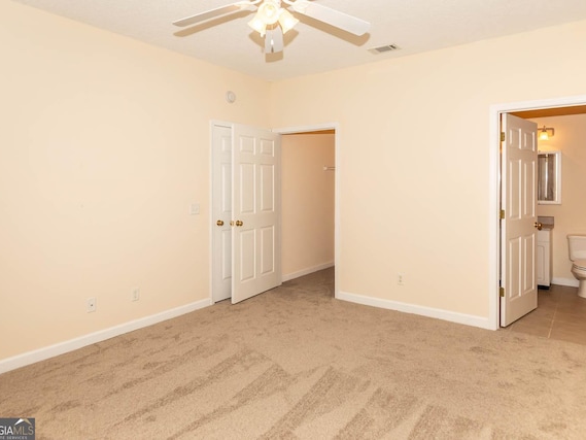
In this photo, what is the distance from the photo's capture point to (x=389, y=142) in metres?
4.34

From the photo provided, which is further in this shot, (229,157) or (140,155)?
(229,157)

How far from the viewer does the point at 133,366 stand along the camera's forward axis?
3043 millimetres

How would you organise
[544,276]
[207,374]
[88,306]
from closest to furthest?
1. [207,374]
2. [88,306]
3. [544,276]

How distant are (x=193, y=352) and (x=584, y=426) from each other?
2.67m

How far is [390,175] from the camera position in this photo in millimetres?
4356

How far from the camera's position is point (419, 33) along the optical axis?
353cm

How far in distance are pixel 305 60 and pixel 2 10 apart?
2.64 meters

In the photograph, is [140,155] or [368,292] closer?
[140,155]

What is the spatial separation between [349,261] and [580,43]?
9.70 feet

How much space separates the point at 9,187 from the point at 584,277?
5.95 meters

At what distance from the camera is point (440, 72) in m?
3.97

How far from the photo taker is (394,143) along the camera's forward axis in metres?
4.30

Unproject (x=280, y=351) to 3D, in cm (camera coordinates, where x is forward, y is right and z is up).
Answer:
(327, -10, -108)

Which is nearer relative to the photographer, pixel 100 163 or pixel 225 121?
pixel 100 163

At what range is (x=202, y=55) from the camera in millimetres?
4178

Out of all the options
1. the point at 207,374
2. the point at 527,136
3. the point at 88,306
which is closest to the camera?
the point at 207,374

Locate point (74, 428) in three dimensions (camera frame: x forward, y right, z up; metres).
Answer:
(2.27, -1.23, -1.17)

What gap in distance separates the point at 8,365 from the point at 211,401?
1656 millimetres

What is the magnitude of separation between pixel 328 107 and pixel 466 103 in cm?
158

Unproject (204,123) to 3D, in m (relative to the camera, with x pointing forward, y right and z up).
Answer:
(4.43, -0.98, 1.07)

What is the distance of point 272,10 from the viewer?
2180mm

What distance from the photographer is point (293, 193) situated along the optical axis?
5805 mm
